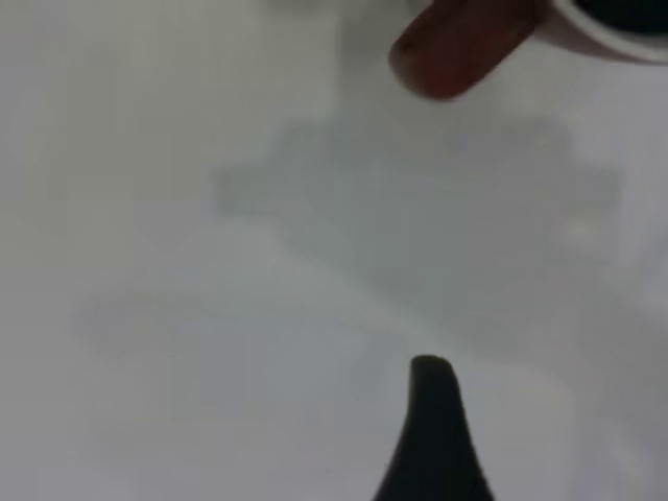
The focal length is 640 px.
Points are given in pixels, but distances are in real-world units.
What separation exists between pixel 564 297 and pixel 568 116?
3.37 inches

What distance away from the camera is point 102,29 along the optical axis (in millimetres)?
255

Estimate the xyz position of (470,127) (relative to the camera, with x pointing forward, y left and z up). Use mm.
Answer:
(265, -53, 54)

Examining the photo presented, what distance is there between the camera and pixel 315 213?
0.939ft

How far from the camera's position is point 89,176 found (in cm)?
28.4

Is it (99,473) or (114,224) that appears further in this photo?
(99,473)

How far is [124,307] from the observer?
0.31m

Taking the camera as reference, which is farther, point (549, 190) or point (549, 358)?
point (549, 358)

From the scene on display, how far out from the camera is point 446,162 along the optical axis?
272 mm

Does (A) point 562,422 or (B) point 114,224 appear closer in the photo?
(B) point 114,224

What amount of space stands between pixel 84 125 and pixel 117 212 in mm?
40

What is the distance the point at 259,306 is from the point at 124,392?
92 millimetres

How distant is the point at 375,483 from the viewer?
0.36 metres

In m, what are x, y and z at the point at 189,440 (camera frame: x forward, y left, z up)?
(0.351, 0.083, -0.100)

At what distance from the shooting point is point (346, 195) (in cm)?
28.2

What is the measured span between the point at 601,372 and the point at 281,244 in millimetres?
169

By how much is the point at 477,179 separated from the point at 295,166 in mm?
78

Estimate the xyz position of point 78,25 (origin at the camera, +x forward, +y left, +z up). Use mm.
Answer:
(255, 104, 92)

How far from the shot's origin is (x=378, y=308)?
1.006 ft

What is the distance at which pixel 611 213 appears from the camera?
0.915ft

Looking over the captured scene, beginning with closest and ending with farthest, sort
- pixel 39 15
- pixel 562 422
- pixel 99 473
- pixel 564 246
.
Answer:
pixel 39 15, pixel 564 246, pixel 562 422, pixel 99 473

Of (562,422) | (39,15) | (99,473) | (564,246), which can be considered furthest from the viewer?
(99,473)

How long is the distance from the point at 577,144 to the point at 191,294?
18.7cm
